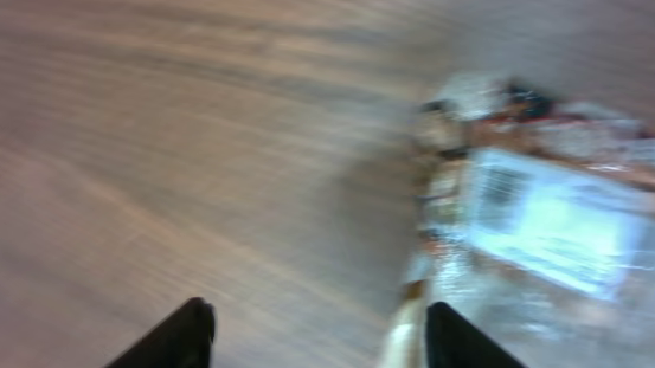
Input: Depth reading at the point at <200, 107> (millimeters)? Roughly is fine. Answer in a sentence.
Output: I'd estimate 190 millimetres.
Input: How much distance separates the camera from the point at <13, 347> (millimeters)? Roughly is fine. Tell me briefly.
Output: About 256 millimetres from the camera.
Input: The point at <629, 178> is how far from the camera (millimeters)? Roughly is fine. Tell me briefly.
Output: 156 millimetres or so.
